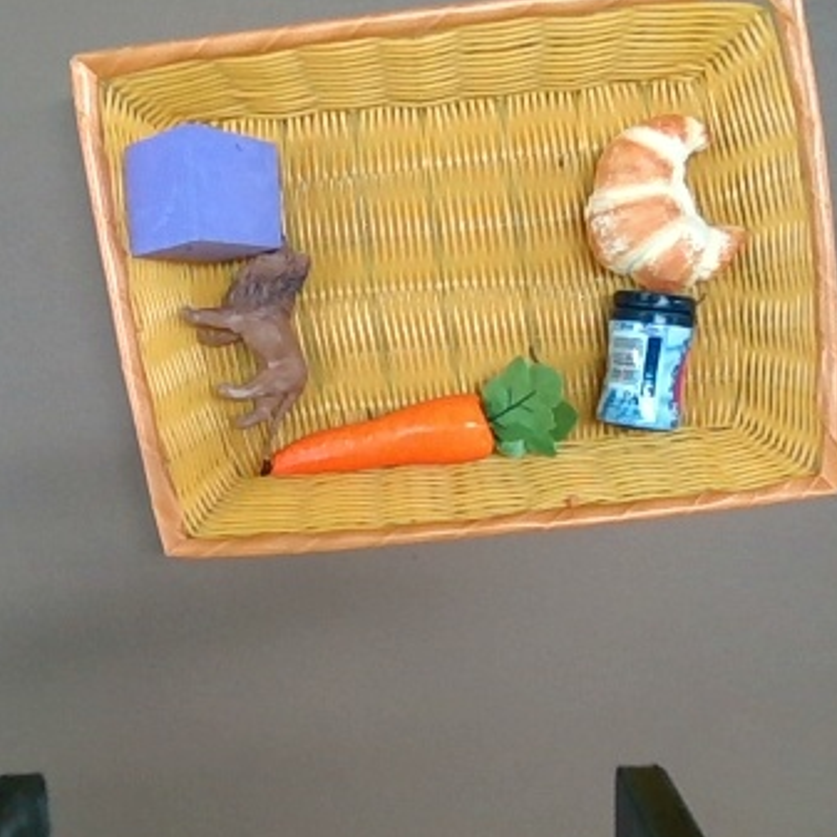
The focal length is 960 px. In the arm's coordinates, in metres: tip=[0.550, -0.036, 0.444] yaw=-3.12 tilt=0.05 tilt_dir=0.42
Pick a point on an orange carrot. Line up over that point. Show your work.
Orange carrot: pixel (448, 428)
Going straight down, the gripper lands at: (407, 439)
Offset right in the image ≈ 0.024 m
Offset up in the image ≈ 0.007 m
Image right, in the arm's axes = (cos(yaw), sin(yaw)) = (cos(-3.12), sin(-3.12)) = (-1.000, -0.022)
Image up, in the arm's axes = (-sin(yaw), cos(yaw)) = (0.022, -1.000)
Move = offset right · image right + offset up · image up = 0.024 · (-1.000, -0.022) + 0.007 · (0.022, -1.000) = (-0.024, -0.008) m
New position = tip + move = (0.550, -0.036) + (-0.024, -0.008) = (0.526, -0.044) m
Distance to move = √((-0.024)² + (-0.008)²) = 0.025 m
Lined up already (within 0.02 m)? 0.025 ≥ 0.02, so no
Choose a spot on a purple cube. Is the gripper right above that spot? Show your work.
Purple cube: pixel (199, 182)
Going straight down, the gripper lands at: (407, 439)
Offset right in the image ≈ -0.105 m
Offset up in the image ≈ 0.144 m
Image right, in the arm's axes = (cos(yaw), sin(yaw)) = (cos(-3.12), sin(-3.12)) = (-1.000, -0.022)
Image up, in the arm's axes = (-sin(yaw), cos(yaw)) = (0.022, -1.000)
Move = offset right · image right + offset up · image up = -0.105 · (-1.000, -0.022) + 0.144 · (0.022, -1.000) = (0.108, -0.142) m
New position = tip + move = (0.550, -0.036) + (0.108, -0.142) = (0.658, -0.178) m
Distance to move = √(0.108² + (-0.142)²) = 0.178 m
Lined up (within 0.02 m)? 0.178 ≥ 0.02, so no
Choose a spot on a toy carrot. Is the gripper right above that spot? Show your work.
Toy carrot: pixel (525, 416)
Going straight down, the gripper lands at: (407, 439)
Offset right in the image ≈ 0.069 m
Offset up in the image ≈ 0.015 m
Image right, in the arm's axes = (cos(yaw), sin(yaw)) = (cos(-3.12), sin(-3.12)) = (-1.000, -0.022)
Image up, in the arm's axes = (-sin(yaw), cos(yaw)) = (0.022, -1.000)
Move = offset right · image right + offset up · image up = 0.069 · (-1.000, -0.022) + 0.015 · (0.022, -1.000) = (-0.069, -0.017) m
New position = tip + move = (0.550, -0.036) + (-0.069, -0.017) = (0.481, -0.053) m
Distance to move = √((-0.069)² + (-0.017)²) = 0.071 m
Lined up (within 0.02 m)? 0.071 ≥ 0.02, so no
